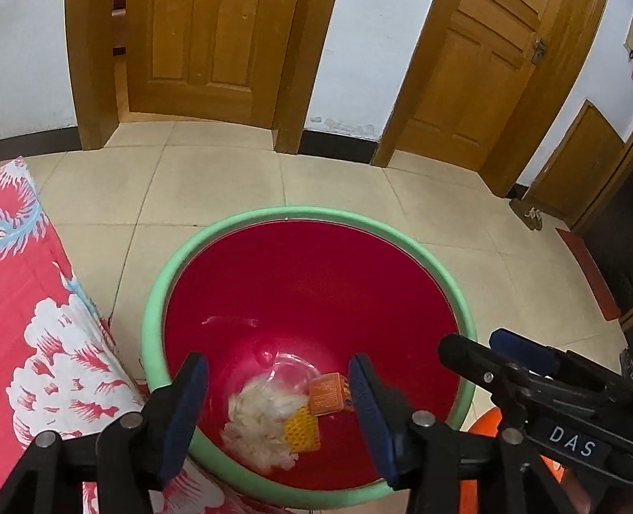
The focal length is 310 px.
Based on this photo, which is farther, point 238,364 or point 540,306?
point 540,306

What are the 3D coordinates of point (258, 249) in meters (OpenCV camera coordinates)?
(-0.052, -0.007, 0.283)

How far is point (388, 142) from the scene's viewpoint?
1358 millimetres

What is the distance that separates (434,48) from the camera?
100.8 centimetres

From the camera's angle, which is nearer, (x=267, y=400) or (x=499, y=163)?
(x=267, y=400)

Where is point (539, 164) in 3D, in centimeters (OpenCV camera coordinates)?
(140.2, -59.7, 153.4)

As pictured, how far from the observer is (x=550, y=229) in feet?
5.73

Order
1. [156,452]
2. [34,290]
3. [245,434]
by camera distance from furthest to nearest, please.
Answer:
[245,434]
[34,290]
[156,452]

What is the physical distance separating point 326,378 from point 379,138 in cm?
122.1

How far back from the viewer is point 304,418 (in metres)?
0.36

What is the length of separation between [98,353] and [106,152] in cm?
133.1

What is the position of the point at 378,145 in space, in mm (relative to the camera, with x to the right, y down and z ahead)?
(293, -514, 1362)

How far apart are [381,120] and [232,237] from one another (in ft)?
4.03

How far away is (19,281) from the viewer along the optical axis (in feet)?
0.47

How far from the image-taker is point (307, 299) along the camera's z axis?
1.196ft

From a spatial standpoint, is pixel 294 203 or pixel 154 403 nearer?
pixel 154 403

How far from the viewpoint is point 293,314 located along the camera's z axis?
1.271ft

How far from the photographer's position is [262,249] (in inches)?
11.21

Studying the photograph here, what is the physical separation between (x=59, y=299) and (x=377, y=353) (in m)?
0.32

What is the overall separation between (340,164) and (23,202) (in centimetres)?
129.5

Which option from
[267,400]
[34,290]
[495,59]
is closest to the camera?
[34,290]

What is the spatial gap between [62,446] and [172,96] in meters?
1.62

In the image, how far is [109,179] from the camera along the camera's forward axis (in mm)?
985
